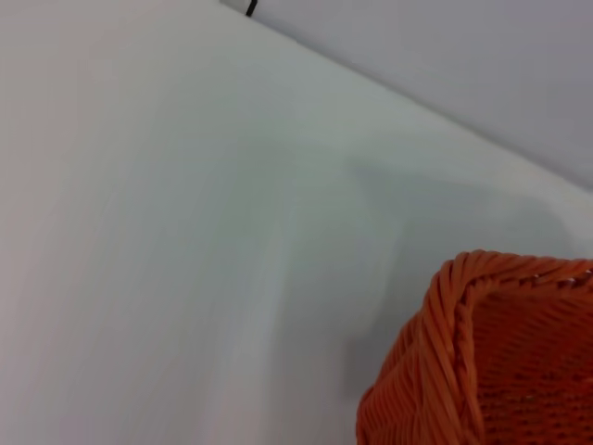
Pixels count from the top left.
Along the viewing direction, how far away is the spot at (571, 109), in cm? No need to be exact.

44 cm

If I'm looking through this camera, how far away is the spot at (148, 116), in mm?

328 mm

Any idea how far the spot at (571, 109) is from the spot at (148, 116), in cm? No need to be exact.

32 cm

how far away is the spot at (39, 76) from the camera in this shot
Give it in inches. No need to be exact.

12 in

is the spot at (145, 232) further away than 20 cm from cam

Yes

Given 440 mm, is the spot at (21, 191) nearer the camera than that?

Yes

